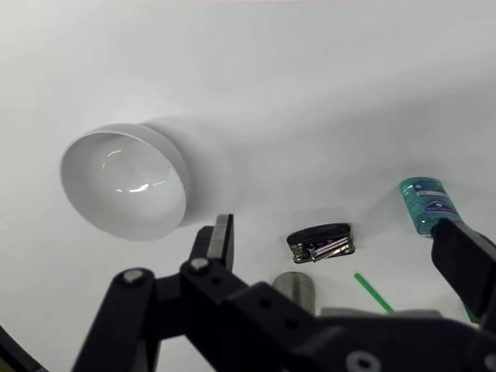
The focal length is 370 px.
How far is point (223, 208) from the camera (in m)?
0.518
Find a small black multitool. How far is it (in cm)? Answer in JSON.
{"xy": [322, 242], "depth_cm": 49.6}
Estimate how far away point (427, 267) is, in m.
0.533
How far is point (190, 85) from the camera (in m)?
0.427
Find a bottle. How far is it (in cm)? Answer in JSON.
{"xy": [429, 202], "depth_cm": 40.6}
